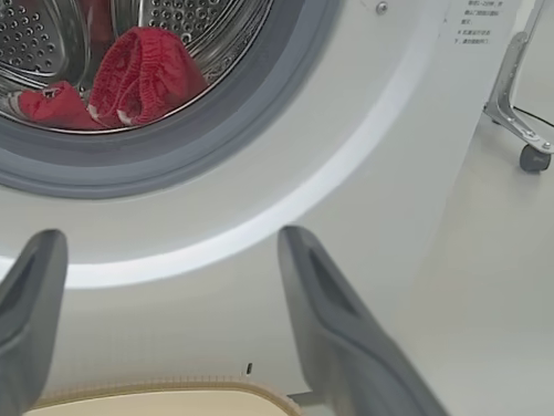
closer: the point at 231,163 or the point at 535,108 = The point at 231,163.
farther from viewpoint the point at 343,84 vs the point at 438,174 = The point at 438,174.
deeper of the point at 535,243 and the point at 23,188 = The point at 535,243.
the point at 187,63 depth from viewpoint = 16.0 in.
